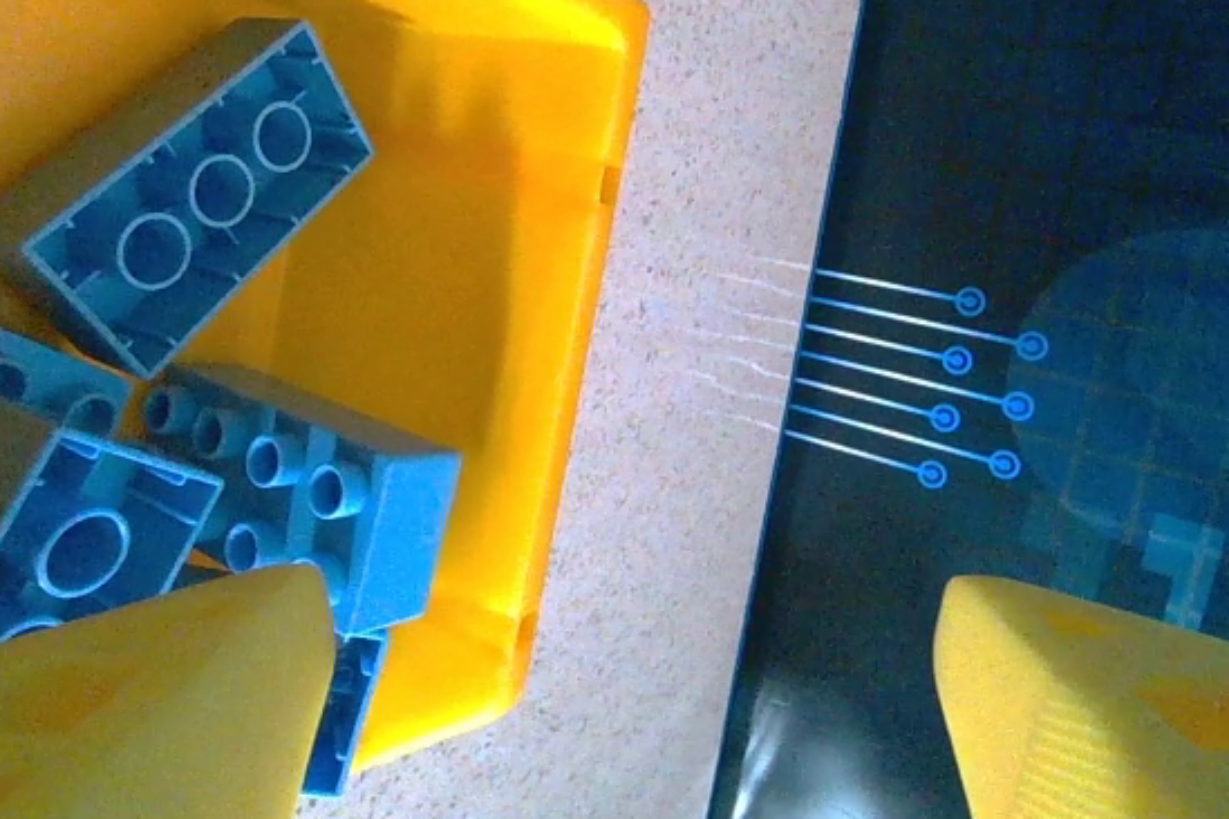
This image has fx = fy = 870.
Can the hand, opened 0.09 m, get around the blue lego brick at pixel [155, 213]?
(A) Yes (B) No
A

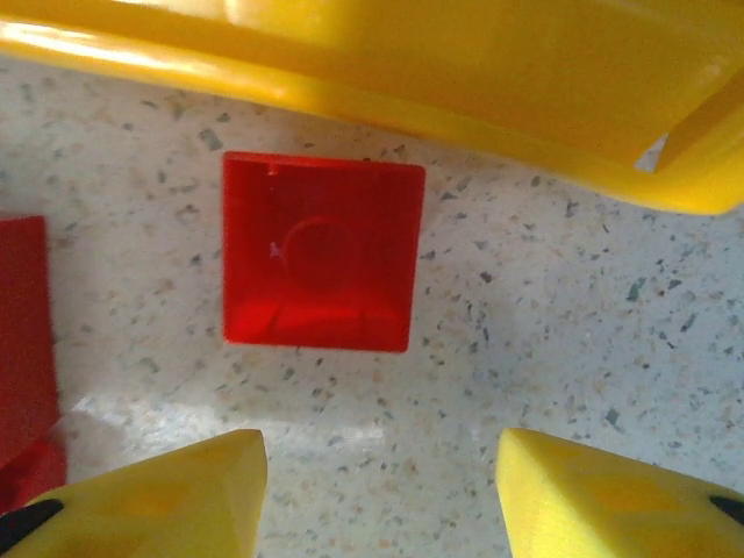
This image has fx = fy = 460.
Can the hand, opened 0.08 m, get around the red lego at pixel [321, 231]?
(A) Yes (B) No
A

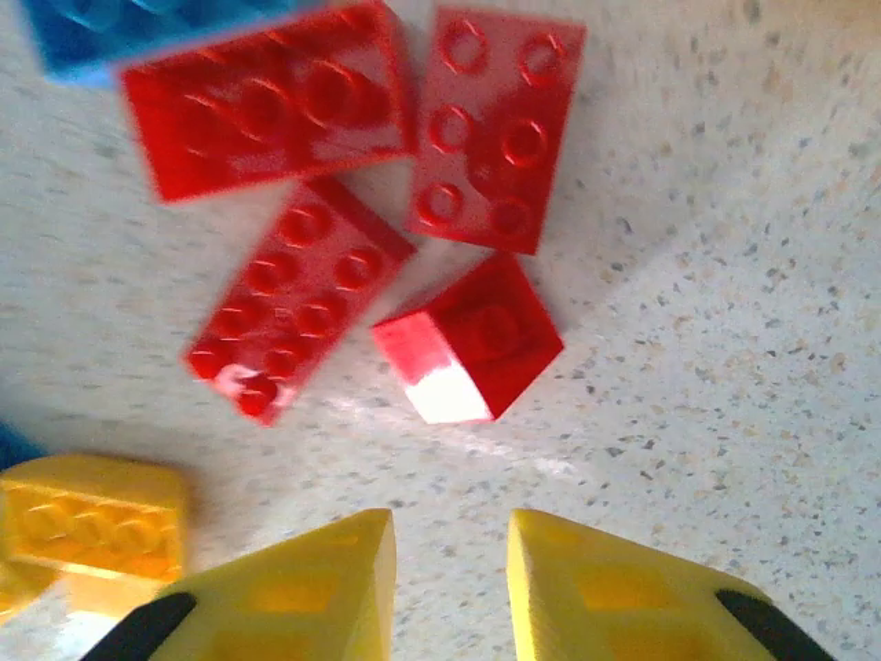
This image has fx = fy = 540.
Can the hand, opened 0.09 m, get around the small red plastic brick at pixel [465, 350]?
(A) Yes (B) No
A

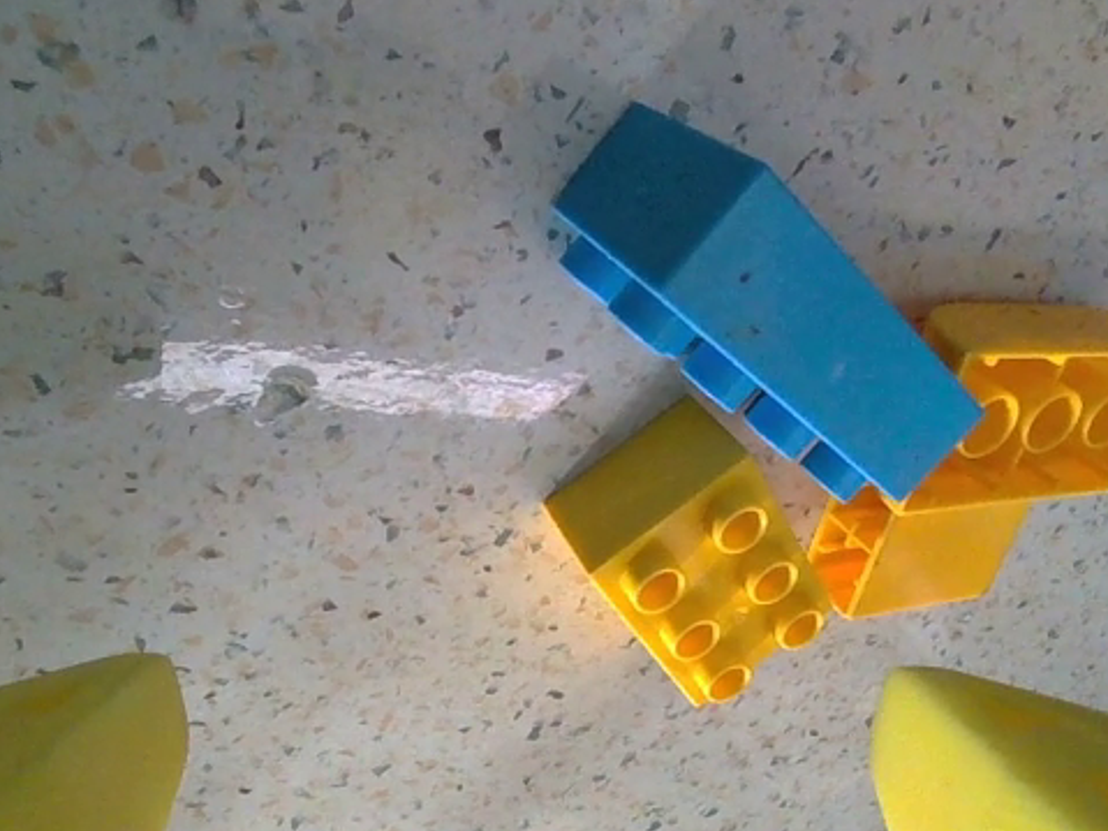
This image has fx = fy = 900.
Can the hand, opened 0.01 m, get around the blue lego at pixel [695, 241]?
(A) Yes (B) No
B

